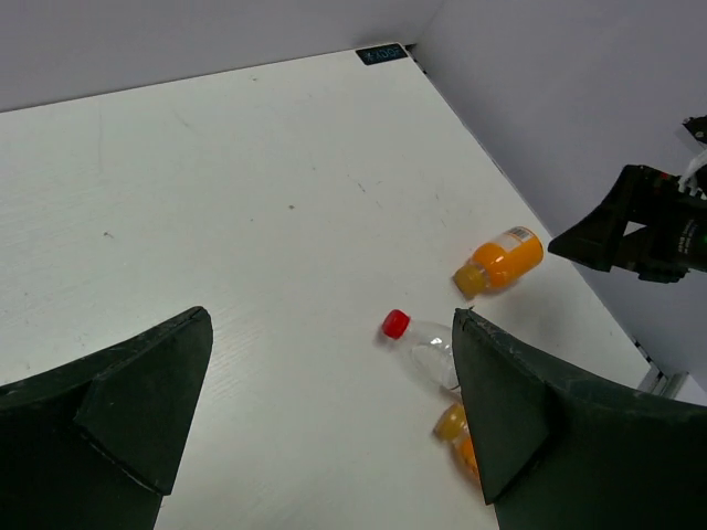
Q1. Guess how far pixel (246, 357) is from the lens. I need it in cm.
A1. roughly 44.1 cm

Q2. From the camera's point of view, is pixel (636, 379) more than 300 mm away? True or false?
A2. true

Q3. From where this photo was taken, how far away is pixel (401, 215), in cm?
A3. roughly 60.5 cm

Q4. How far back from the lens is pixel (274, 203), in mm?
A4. roughly 530 mm

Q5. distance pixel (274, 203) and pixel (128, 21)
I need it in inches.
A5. roughly 9.4 in

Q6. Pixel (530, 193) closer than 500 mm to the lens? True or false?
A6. false

